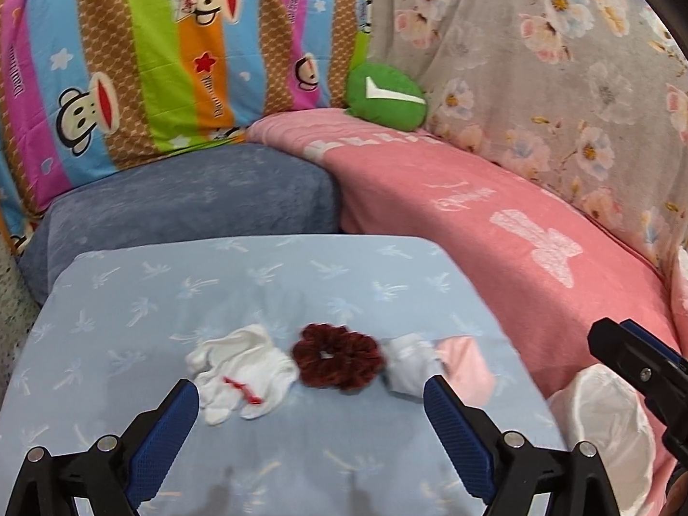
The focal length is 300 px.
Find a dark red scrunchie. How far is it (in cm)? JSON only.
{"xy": [336, 355], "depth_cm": 27.5}
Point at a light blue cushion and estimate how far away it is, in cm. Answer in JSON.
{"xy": [256, 290], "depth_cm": 36.8}
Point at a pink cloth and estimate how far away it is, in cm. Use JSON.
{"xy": [469, 367], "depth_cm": 28.7}
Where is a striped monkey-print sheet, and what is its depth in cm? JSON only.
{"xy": [151, 73], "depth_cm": 52.1}
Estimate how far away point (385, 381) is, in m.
0.29
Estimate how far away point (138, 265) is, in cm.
39.2
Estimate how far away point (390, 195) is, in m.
0.59
